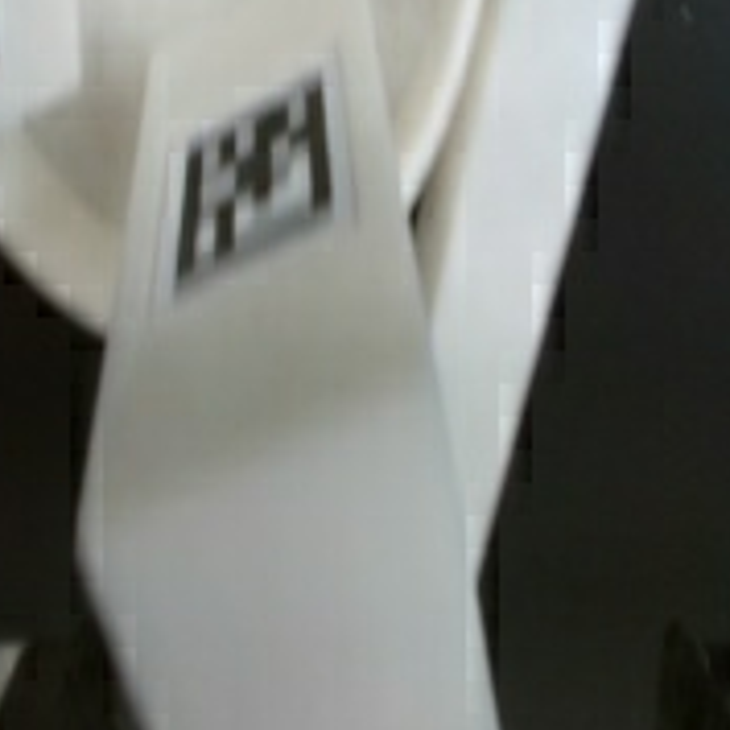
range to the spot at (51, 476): 16.3 centimeters.
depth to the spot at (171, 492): 6.5 centimeters.
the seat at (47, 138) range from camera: 12.8 centimeters.
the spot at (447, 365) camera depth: 13.0 centimeters.
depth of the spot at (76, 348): 15.4 centimeters.
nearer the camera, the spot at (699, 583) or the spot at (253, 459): The spot at (253, 459).
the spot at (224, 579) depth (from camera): 6.8 centimeters.
